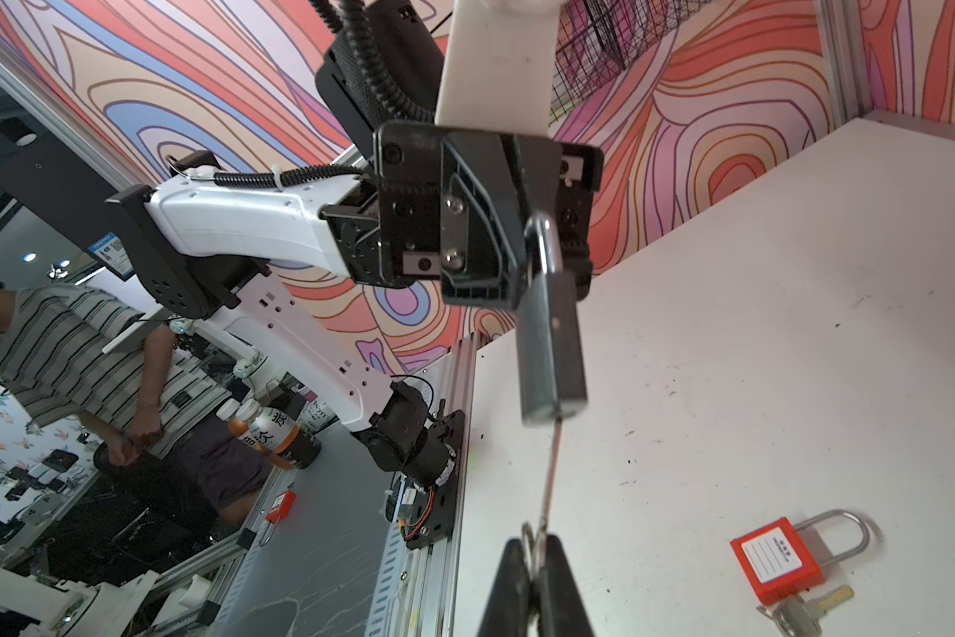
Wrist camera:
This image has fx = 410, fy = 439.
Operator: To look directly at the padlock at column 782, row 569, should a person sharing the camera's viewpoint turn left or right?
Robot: Right
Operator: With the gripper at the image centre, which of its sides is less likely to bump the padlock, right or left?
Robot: Left
